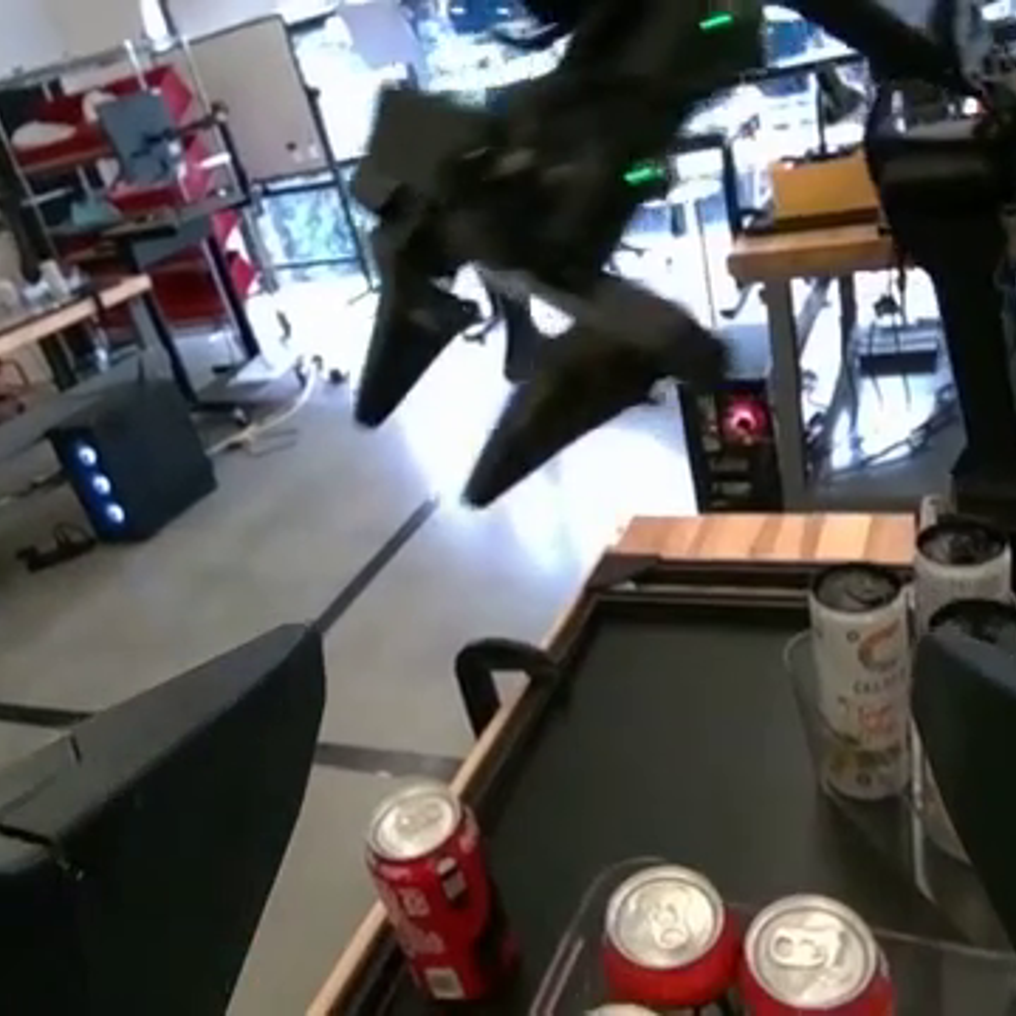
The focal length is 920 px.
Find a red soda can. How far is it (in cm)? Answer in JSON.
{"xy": [427, 862], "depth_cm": 49.4}
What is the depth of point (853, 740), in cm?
57.7
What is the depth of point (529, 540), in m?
2.627
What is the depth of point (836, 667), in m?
0.557
